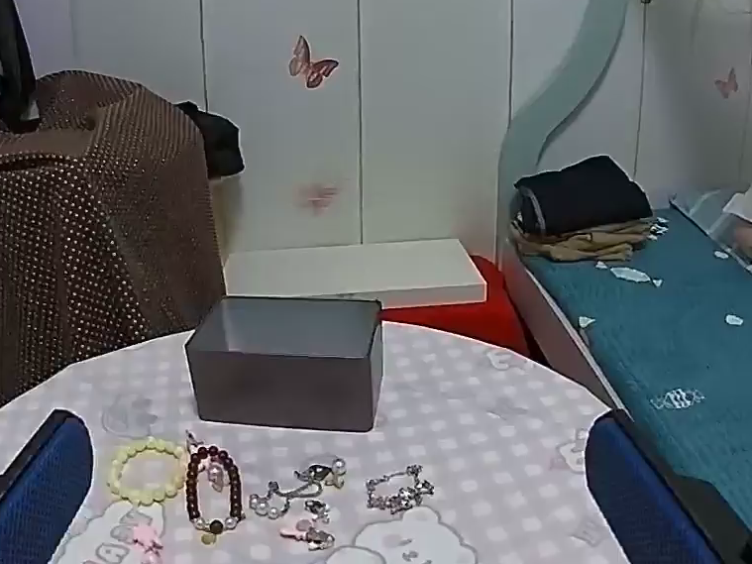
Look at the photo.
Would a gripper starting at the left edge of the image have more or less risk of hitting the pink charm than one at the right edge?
more
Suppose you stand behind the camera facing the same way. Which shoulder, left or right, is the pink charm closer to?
left
